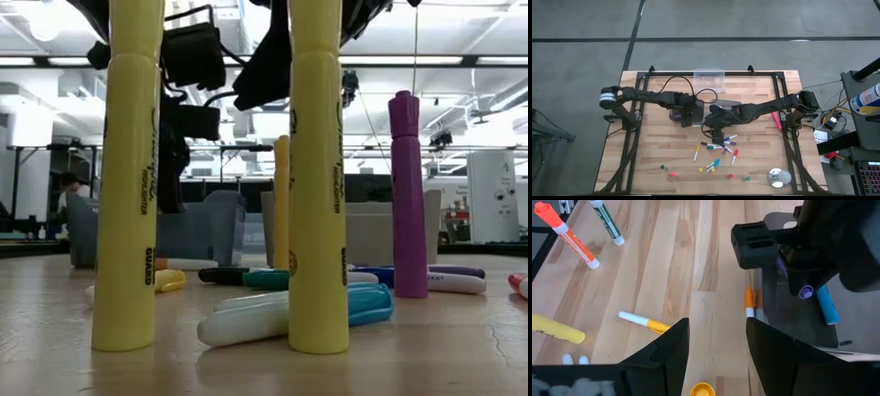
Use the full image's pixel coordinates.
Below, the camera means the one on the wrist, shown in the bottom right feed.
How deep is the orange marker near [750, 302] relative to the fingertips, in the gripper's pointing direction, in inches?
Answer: 6.4in.
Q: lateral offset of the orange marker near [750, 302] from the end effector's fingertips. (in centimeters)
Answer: 6.0cm right.
